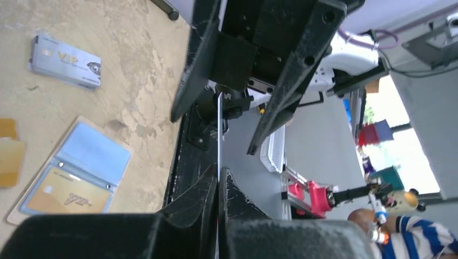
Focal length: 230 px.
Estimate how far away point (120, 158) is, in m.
0.38
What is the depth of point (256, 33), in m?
0.20
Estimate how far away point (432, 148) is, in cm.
228.7
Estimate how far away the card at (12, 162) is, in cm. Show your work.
True size ≈ 5.4 cm
Endpoints: (12, 140), (12, 186)
Size in pixels = 186 - 140 = 46 px
Depth = focal length × true size / size in pixels = 230 × 5.4 / 46 = 27.0 cm
